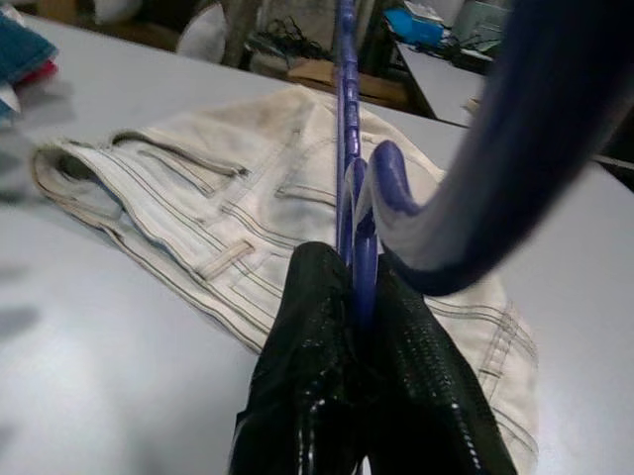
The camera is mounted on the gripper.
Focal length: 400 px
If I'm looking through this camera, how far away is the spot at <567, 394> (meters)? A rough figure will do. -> 0.27m.
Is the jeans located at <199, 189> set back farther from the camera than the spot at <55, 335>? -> Yes.
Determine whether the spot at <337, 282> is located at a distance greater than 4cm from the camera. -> Yes.
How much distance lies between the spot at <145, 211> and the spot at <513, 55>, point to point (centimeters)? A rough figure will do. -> 28cm.
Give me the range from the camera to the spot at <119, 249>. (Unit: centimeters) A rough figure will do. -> 28cm.
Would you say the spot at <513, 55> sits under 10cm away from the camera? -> Yes.
